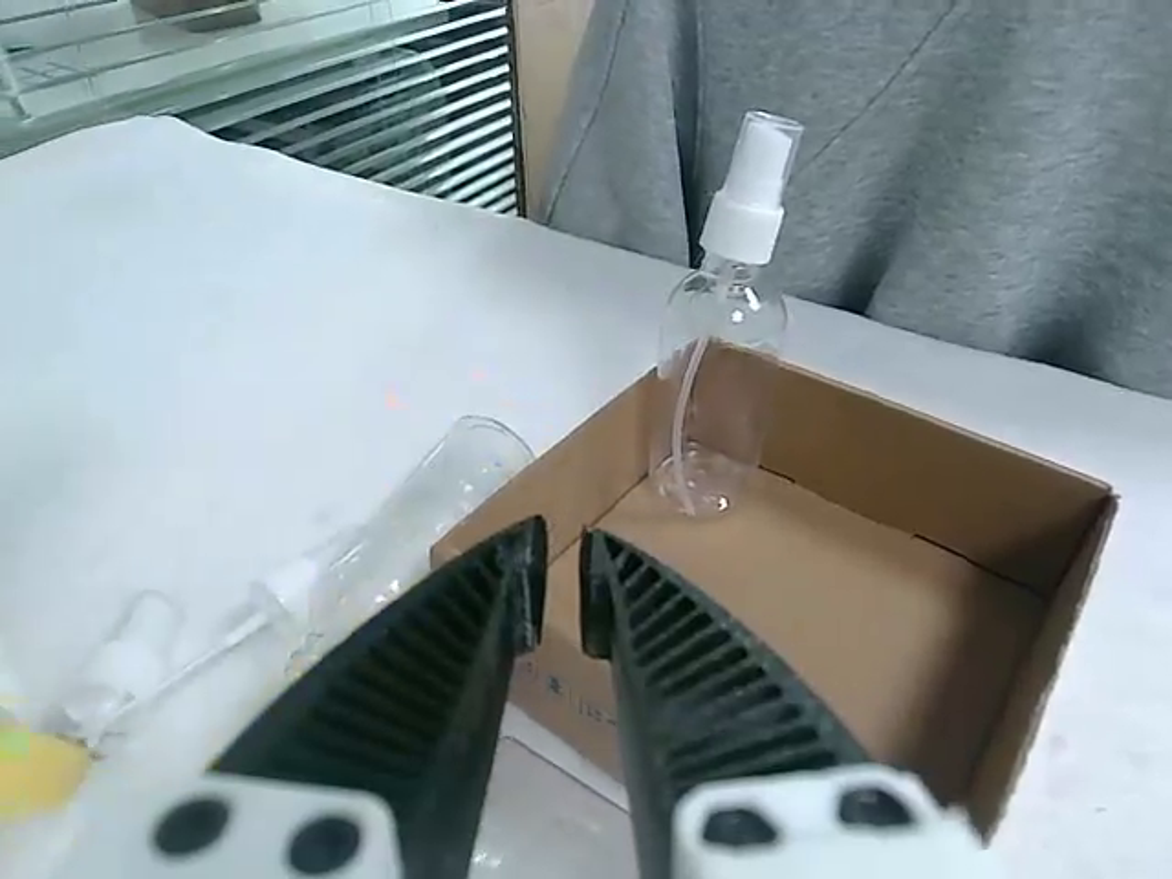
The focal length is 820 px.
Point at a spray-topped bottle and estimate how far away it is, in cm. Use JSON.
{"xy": [709, 412], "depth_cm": 31.3}
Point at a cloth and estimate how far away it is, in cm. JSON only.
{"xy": [978, 200], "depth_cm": 43.7}
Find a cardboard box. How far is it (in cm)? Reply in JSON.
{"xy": [909, 557], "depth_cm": 33.2}
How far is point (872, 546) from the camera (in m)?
0.336
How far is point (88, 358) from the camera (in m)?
0.408
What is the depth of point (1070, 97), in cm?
39.4
